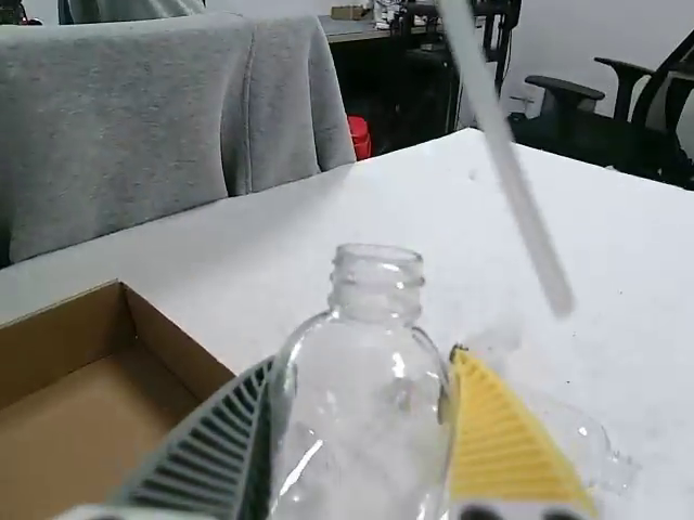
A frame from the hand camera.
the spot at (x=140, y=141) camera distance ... 0.475 m.
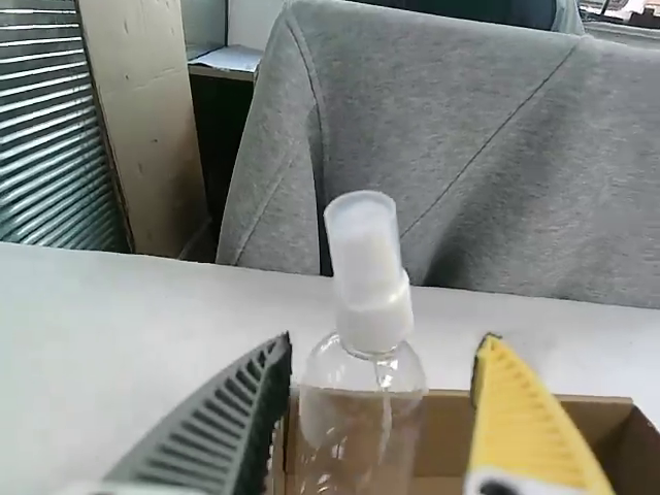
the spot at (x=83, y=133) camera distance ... 0.972 m.
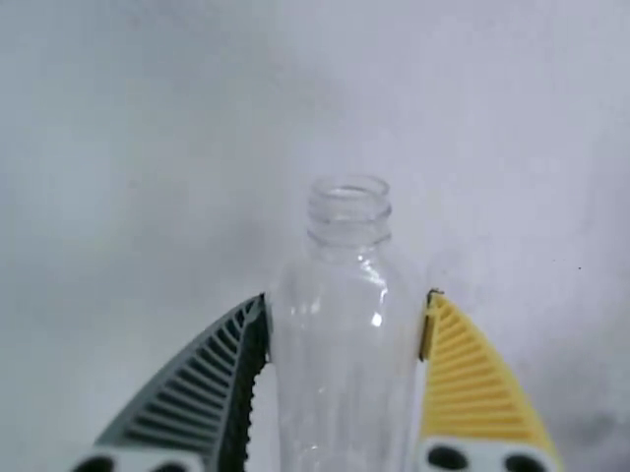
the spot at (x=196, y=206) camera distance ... 0.240 m.
